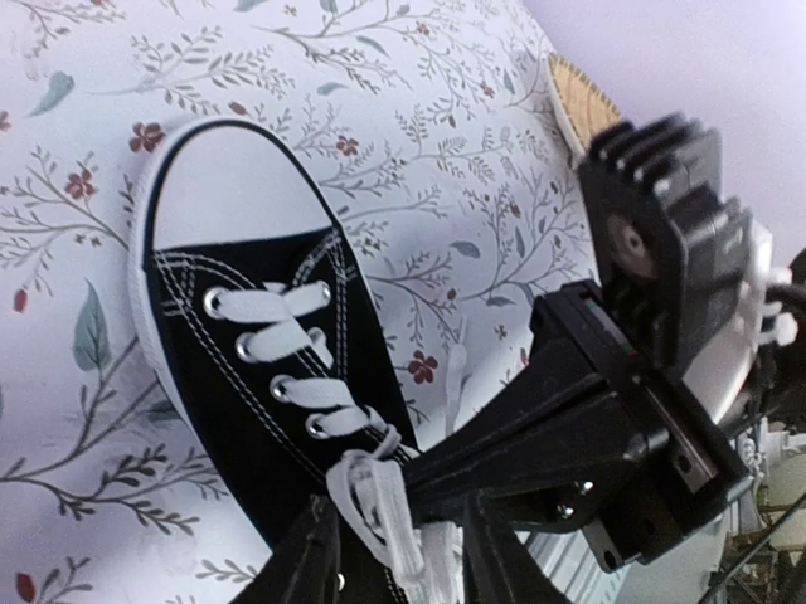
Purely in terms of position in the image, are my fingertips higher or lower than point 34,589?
higher
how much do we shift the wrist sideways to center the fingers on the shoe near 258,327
left 0.043 m
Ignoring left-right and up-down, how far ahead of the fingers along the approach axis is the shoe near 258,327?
around 0.047 m
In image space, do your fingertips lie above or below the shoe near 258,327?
below
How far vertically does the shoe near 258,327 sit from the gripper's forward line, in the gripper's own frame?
up 0.024 m
